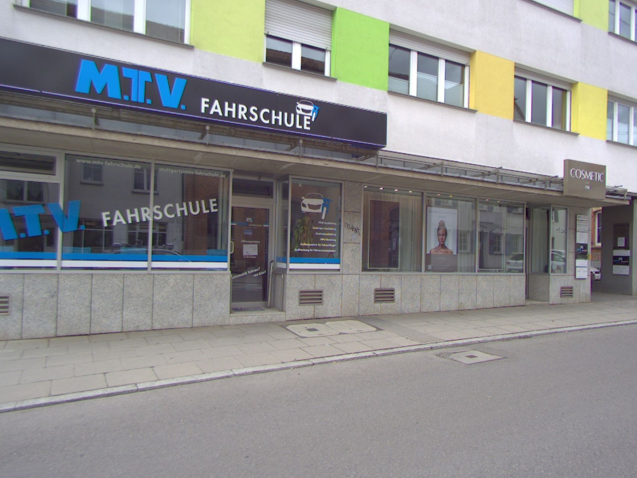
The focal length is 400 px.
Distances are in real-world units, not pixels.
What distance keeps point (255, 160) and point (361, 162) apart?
188 centimetres

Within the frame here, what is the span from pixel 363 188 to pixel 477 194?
2849mm

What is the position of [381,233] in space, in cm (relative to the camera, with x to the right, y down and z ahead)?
(370, -31, 2364)

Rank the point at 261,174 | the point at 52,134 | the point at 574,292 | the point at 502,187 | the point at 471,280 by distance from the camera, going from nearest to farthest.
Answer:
the point at 52,134 < the point at 261,174 < the point at 502,187 < the point at 471,280 < the point at 574,292

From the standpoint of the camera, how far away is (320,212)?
26.2ft

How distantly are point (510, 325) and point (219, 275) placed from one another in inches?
215

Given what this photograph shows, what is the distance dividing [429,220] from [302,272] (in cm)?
365

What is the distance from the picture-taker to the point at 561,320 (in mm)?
8292

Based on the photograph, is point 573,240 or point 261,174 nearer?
point 261,174

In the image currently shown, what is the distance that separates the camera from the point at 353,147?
7.25 meters

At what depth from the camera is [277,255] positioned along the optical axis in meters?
8.10

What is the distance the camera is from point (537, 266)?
1182 centimetres

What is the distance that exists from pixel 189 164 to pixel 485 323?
607 centimetres

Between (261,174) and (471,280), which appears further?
(471,280)

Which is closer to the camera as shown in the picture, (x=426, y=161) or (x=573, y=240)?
(x=426, y=161)

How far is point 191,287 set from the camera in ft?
22.5

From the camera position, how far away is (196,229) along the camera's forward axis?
13.0 m

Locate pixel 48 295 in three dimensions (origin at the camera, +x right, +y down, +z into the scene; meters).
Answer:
(-4.06, 0.82, 5.96)

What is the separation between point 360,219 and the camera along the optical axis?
9019 millimetres

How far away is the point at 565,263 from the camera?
11221 millimetres

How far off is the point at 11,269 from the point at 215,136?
144 inches

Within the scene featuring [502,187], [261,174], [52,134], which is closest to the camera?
[52,134]

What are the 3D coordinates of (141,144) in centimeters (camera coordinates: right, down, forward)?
(-271, -139, 611)
